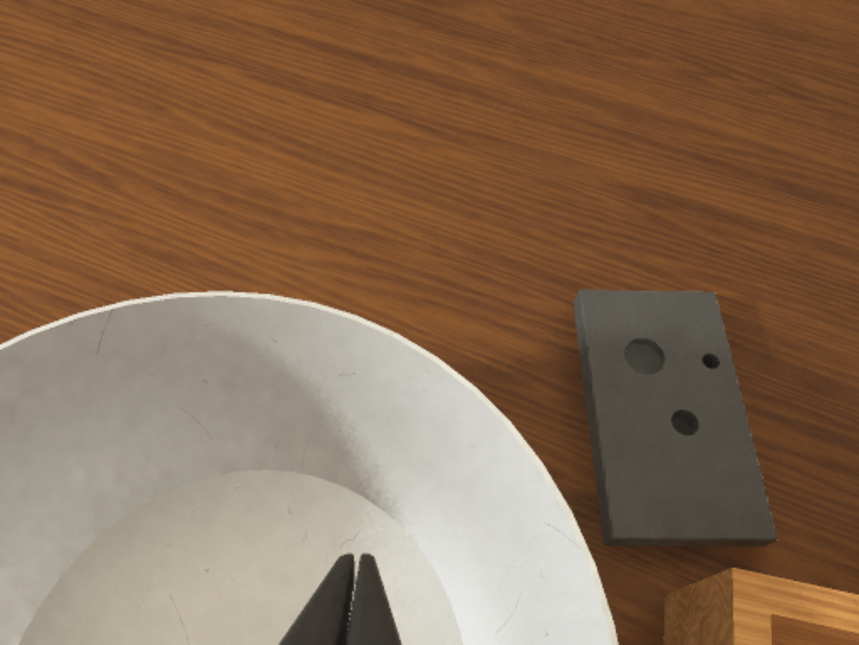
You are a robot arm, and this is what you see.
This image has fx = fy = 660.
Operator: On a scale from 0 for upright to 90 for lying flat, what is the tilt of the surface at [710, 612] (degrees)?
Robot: 0 degrees
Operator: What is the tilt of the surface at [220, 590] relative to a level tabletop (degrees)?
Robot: 0 degrees
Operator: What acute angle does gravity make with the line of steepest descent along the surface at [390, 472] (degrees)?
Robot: 32 degrees
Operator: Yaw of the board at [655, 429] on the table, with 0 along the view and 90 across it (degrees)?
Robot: 3 degrees
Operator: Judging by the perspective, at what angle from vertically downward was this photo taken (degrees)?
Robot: 30 degrees
